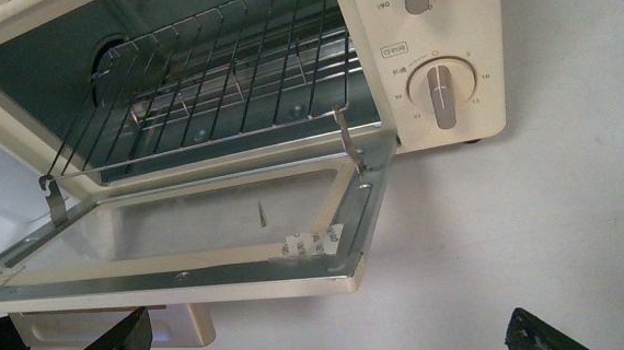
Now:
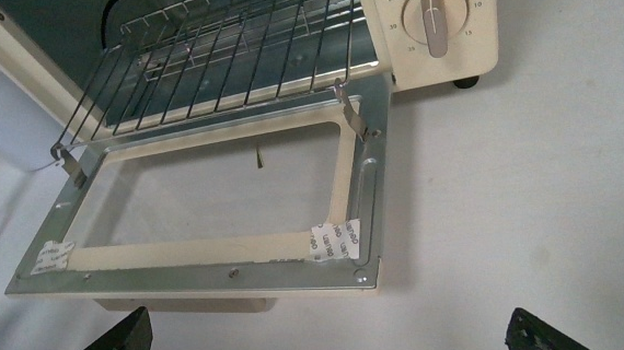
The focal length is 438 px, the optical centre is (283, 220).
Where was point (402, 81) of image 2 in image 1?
[407, 142]
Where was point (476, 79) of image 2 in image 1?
[483, 138]
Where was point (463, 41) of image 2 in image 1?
[471, 108]
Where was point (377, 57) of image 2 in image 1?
[381, 122]
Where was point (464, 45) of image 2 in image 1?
[472, 112]
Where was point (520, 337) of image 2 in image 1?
on the gripper
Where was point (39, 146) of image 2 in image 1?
[32, 199]
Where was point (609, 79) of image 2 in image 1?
[618, 136]
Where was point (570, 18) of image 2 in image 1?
[573, 66]
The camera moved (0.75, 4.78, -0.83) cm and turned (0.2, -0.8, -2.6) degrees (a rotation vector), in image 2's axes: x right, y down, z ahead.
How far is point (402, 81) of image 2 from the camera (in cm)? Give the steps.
Same point in image 1: (407, 142)
Lens distortion: small
With the camera's turn undone = (407, 142) rotated by (-0.2, 0.8, 2.6) degrees = (417, 149)
Parallax in y = 149 - 81 = 68 px
Pixels from centre = 149 - 220 = -71 px
Depth = (focal length × move down - pixels from centre × move ahead) / parallax = (438 × 4.78 - (-71) × (-0.83)) / 68 = (2093.64 - 58.93) / 68 = 2034.71 / 68 = 29.9 cm
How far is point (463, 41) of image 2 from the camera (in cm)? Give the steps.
Same point in image 1: (471, 108)
Lens distortion: small
With the camera's turn undone = (471, 108) rotated by (-0.2, 0.8, 2.6) degrees = (483, 118)
Parallax in y = 118 - 41 = 77 px
Pixels from centre = 118 - 220 = -102 px
Depth = (focal length × move down - pixels from centre × move ahead) / parallax = (438 × 4.78 - (-102) × (-0.83)) / 77 = (2093.64 - 84.66) / 77 = 2008.98 / 77 = 26.1 cm
